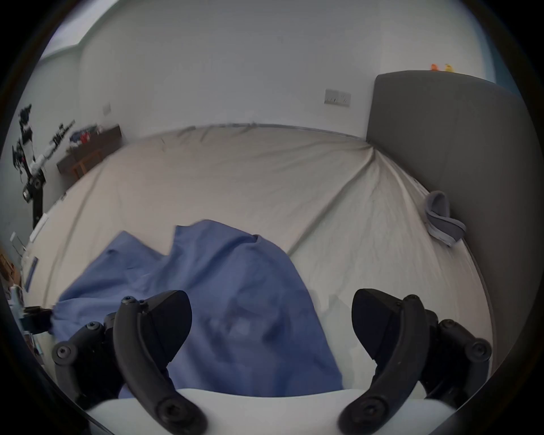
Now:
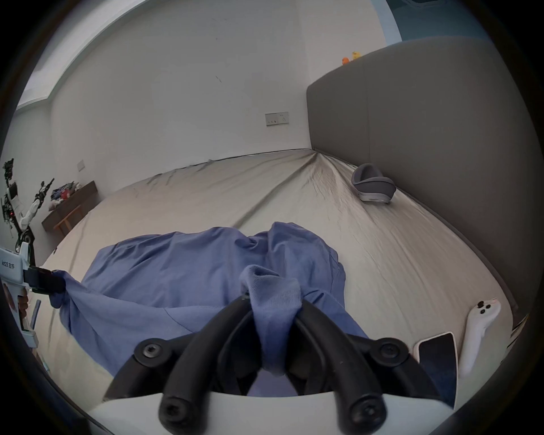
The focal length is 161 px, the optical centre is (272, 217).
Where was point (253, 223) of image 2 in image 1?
[325, 231]
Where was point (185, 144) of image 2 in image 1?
[228, 100]
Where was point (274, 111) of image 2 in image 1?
[336, 88]
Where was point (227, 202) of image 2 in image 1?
[283, 188]
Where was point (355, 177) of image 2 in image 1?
[427, 204]
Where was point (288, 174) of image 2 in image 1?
[351, 168]
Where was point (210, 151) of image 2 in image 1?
[254, 114]
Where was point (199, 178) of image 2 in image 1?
[241, 142]
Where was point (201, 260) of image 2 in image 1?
[260, 291]
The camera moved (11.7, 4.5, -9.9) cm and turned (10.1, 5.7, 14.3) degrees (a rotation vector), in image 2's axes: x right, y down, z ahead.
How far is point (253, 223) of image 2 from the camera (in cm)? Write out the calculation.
In image 1: (325, 231)
Lens distortion: small
Without the rotation = (325, 231) rotated by (-10.1, -5.7, -14.3) degrees = (314, 248)
Parallax in x = 314 - 253 = 61 px
Pixels from centre = 314 - 272 = 42 px
Depth = (focal length * move right - pixels from centre * move ahead) / parallax = (161 * 11.7 - 42 * (-9.9)) / 61 = (1883.7 - (-415.8)) / 61 = 2299.5 / 61 = 37.7 cm
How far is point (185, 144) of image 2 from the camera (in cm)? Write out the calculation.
In image 1: (228, 100)
Lens distortion: too large to triangulate
Depth by eye: about 108.1 cm
